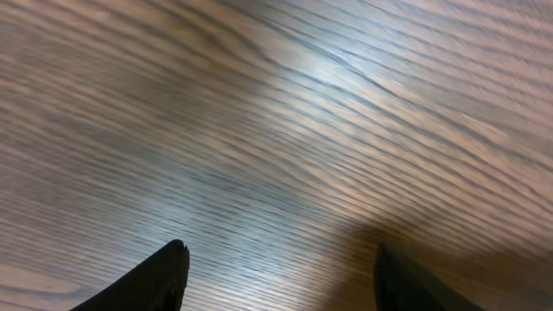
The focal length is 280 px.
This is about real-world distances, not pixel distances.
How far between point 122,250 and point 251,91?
11.0 cm

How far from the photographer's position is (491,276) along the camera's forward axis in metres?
0.17

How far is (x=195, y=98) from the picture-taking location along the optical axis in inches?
5.12

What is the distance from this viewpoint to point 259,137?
0.14 metres

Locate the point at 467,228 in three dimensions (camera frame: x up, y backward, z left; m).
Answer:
(-0.042, -0.162, -0.110)

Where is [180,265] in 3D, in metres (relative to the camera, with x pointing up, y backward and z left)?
(-0.033, -0.084, 0.029)

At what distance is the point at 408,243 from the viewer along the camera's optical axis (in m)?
0.16

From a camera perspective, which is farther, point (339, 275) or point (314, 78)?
point (339, 275)

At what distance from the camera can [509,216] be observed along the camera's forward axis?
162mm

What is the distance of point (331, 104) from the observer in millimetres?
135

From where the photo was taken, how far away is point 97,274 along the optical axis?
15.3 cm

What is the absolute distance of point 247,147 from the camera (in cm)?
13.9

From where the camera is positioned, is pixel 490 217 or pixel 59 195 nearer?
pixel 59 195

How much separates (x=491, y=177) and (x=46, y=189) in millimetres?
233

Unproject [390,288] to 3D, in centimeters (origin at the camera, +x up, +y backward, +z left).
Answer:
(-3.9, -8.1, -3.3)

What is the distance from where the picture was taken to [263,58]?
12.7 centimetres

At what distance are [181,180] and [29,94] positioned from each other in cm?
7.6

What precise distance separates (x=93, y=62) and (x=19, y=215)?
0.290 ft

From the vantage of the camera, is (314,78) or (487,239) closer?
(314,78)

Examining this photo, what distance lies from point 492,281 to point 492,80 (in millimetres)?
125

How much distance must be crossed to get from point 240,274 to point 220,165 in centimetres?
6.6
